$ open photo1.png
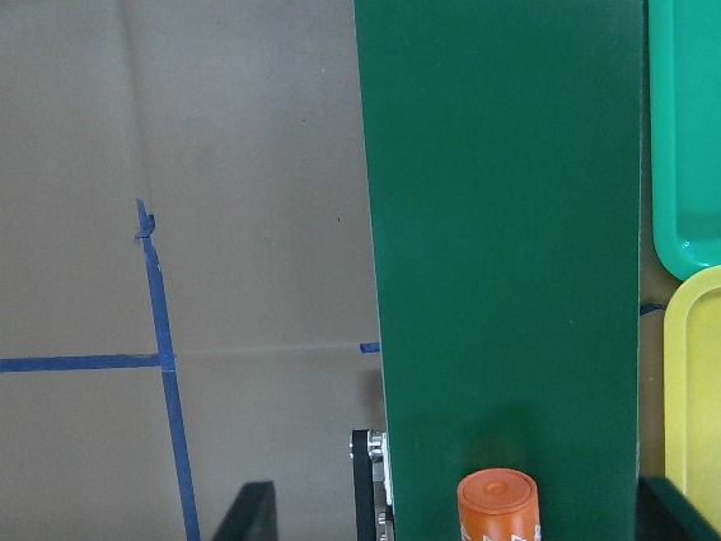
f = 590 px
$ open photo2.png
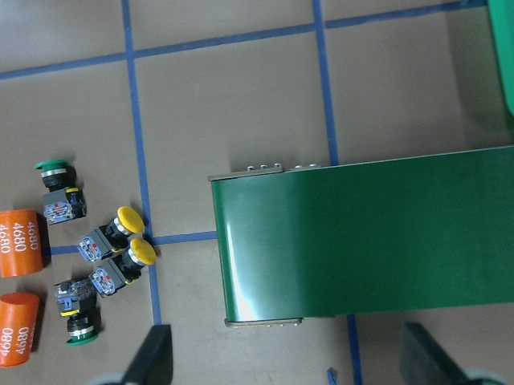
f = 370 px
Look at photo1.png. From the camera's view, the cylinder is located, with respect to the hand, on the right.
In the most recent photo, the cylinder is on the left.
